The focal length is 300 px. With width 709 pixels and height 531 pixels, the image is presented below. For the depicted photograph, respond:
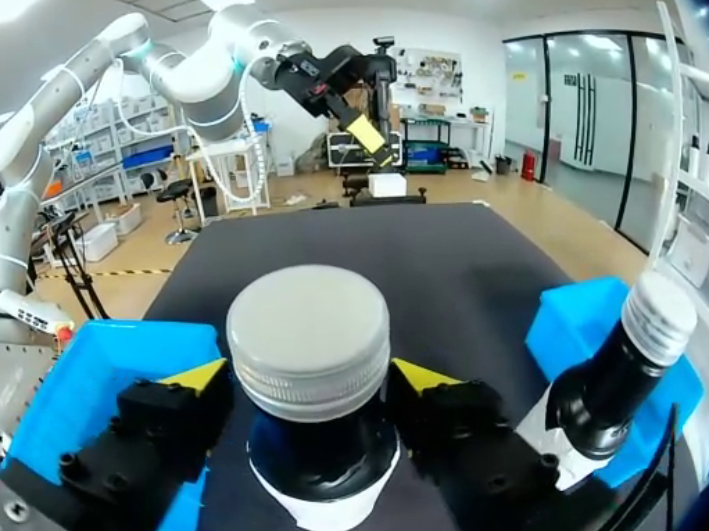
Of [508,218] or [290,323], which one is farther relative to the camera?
[508,218]

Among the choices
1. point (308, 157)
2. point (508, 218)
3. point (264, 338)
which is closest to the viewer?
point (264, 338)

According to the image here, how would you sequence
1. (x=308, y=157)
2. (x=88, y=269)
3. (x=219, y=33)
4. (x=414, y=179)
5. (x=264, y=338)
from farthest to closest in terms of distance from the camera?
(x=308, y=157)
(x=414, y=179)
(x=88, y=269)
(x=219, y=33)
(x=264, y=338)

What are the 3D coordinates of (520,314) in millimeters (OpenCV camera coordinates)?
(228, 66, 350)

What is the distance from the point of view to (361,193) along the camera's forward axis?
2.715 meters

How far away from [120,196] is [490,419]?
12.303 ft

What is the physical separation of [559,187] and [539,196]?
0.655 m

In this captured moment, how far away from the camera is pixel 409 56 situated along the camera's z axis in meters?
3.469

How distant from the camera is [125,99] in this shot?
8.903ft

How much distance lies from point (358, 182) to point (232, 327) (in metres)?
2.899

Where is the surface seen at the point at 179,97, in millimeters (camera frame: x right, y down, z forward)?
(-254, -254, 328)

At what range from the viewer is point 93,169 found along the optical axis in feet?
6.781

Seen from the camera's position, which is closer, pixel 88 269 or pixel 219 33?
pixel 219 33

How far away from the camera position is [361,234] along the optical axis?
0.541 m

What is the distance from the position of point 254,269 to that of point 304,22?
4309 mm

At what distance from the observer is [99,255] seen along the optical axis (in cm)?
184.6

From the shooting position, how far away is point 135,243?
213.0cm

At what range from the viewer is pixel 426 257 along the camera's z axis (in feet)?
1.564

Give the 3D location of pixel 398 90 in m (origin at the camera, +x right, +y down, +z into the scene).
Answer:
(0.716, -2.556, 3.744)

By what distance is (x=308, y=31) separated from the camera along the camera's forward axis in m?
3.104

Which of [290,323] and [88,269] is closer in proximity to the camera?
[290,323]

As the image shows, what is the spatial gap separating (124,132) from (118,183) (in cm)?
122.8

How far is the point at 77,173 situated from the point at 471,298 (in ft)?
10.725
